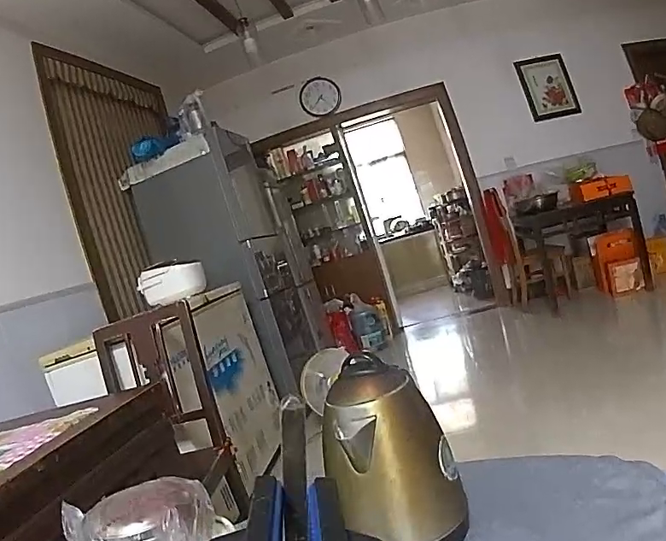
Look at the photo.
Q1. What is the distance between the point @ (294, 433) and the surface at (217, 244), measured point to point (metres)? Tell me briefly.
A1. Around 2.84 m.

Q2. The brass kettle @ (392, 467) vs the point @ (294, 433): is the first one nearer the camera?
A2. No

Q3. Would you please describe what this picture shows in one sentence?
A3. The picture shows a tilted view of a home interior with a gold-coloured kettle in the foreground, a grey refrigerator on the left, a shiny pale floor, and an open doorway leading to a bright kitchen area.

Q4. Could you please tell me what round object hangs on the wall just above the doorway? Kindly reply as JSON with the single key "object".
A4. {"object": "clock"}

Q5. If I drew a straight line from the surface at (656, 214) to the brass kettle @ (392, 467), how long would it be (metres)? Tell me briefly.
A5. I get 4.59 m.

